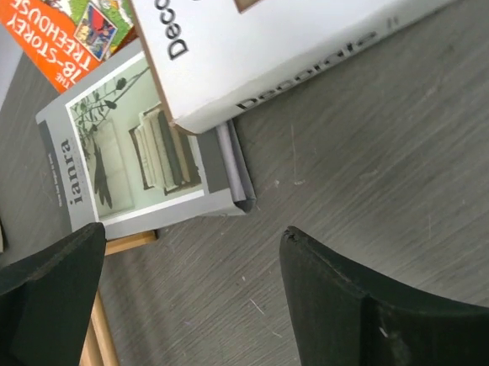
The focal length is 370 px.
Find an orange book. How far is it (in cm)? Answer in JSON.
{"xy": [66, 19], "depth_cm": 35.3}
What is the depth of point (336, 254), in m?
0.111
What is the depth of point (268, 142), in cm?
28.1
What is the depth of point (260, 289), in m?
0.298
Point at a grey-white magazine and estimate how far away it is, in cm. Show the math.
Location: (143, 176)
Edge pixels: (121, 51), (161, 226)
Size in the image = sqrt((161 - 121)**2 + (226 - 51)**2) = 180 px
True size ~ 15.5 cm
Depth = focal length * true size / size in the image = 370 * 15.5 / 180 = 31.9 cm
